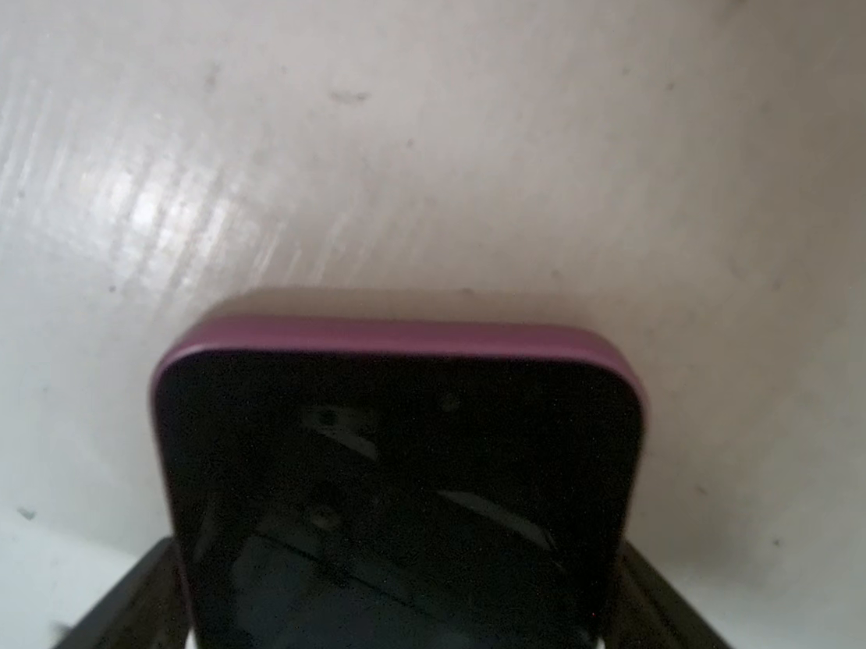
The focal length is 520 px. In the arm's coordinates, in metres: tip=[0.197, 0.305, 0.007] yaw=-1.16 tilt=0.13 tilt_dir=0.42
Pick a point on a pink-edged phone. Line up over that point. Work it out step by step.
Pink-edged phone: at (398, 470)
Spot straight below the gripper: (388, 572)
Offset right in the image ≈ 0.001 m
Offset up in the image ≈ 0.029 m
Image right, in the arm's axes = (cos(yaw), sin(yaw)) = (cos(-1.16), sin(-1.16)) = (0.399, -0.917)
Image up, in the arm's axes = (-sin(yaw), cos(yaw)) = (0.917, 0.399)
Move = offset right * image right + offset up * image up = 0.001 * (0.399, -0.917) + 0.029 * (0.917, 0.399) = (0.027, 0.011) m
Goal = tip + move = (0.197, 0.305) + (0.027, 0.011) = (0.224, 0.316) m
Length of the move = sqrt(0.027^2 + 0.011^2) = 0.029 m
Lined up already (within 0.02 m)? 0.029 >= 0.02, so no
